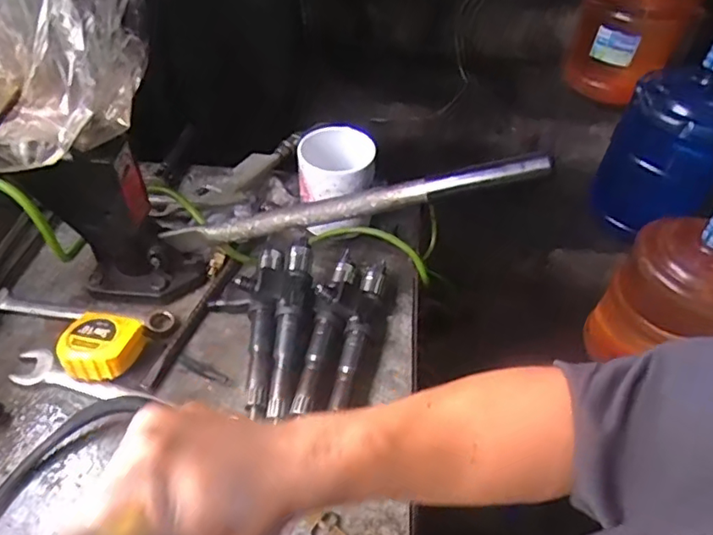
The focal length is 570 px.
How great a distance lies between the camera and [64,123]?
0.397 m

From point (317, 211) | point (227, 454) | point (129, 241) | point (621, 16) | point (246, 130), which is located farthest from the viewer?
point (246, 130)

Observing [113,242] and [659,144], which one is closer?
[113,242]

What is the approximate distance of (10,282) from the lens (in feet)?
1.945

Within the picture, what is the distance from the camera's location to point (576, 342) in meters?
1.499

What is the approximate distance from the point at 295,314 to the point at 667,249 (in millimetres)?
901

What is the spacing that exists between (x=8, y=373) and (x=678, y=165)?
1363 millimetres

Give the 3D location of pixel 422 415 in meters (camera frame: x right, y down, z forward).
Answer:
(0.035, 0.079, 0.304)

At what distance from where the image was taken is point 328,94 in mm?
1458

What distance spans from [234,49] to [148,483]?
1361 millimetres

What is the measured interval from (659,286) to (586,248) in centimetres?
27.5

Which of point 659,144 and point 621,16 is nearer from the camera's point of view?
point 659,144

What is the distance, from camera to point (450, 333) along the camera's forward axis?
145.4 centimetres

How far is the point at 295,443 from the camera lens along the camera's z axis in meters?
0.267

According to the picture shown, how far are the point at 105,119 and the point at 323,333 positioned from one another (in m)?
0.261

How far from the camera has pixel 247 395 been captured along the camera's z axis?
495mm

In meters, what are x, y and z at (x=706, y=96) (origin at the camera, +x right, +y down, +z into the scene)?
(0.719, -0.352, 1.168)

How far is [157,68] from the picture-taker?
1453 mm

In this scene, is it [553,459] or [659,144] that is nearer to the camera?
[553,459]

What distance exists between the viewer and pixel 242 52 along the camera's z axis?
4.667 ft

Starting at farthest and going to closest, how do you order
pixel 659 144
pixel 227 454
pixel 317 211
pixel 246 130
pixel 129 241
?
1. pixel 246 130
2. pixel 659 144
3. pixel 129 241
4. pixel 317 211
5. pixel 227 454

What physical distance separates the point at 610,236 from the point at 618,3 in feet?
1.842

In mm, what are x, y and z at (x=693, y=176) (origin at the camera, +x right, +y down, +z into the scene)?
(820, -222, 1386)
